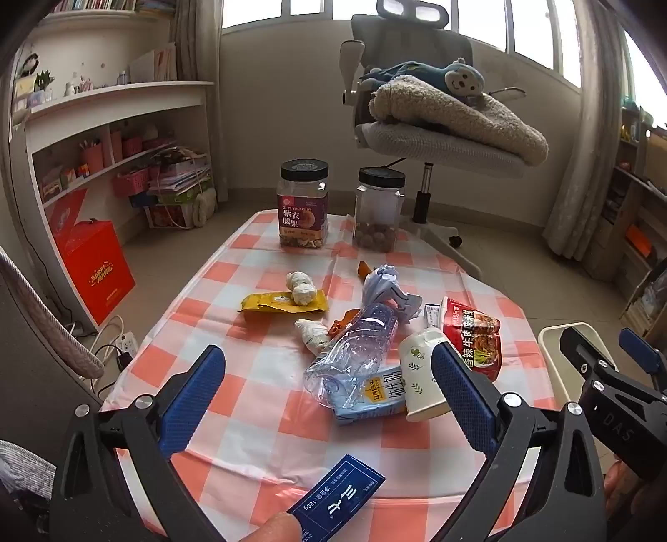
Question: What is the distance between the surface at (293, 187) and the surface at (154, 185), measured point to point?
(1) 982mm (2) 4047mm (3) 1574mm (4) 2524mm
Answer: 1

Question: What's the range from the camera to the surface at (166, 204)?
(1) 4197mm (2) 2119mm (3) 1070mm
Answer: 3

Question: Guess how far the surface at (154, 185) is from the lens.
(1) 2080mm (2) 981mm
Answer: 2

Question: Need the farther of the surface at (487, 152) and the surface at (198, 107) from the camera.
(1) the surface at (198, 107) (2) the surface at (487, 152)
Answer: 1

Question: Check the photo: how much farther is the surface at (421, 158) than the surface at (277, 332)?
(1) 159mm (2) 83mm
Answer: 1

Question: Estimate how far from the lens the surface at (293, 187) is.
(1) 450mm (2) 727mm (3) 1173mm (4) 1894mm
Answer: 1

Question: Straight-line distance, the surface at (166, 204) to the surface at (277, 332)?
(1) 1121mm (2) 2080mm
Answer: 1

